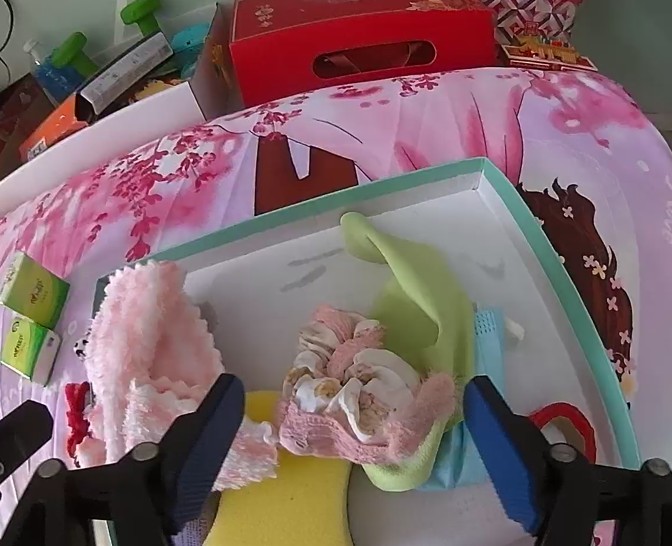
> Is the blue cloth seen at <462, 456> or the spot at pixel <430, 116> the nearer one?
I'd say the blue cloth seen at <462, 456>.
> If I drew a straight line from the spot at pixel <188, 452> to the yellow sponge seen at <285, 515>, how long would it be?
About 98 mm apart.
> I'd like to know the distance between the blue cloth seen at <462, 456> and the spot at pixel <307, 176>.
Approximately 222 mm.
